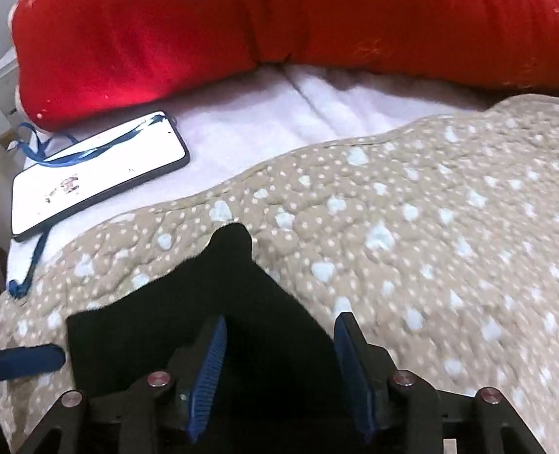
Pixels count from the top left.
Prompt: What's the distance from my viewpoint to the long red pillow at (273, 4)?
[1] 12 centimeters [2] 18 centimeters [3] 8 centimeters
Response: [2]

Prompt: Does pixel (350, 437) or pixel (481, 330) sit farther from the camera?
[1] pixel (350, 437) [2] pixel (481, 330)
Response: [2]

Prompt: From the camera's point of view, which is nearer: pixel (203, 13) or pixel (444, 338)?
[1] pixel (444, 338) [2] pixel (203, 13)
Response: [1]

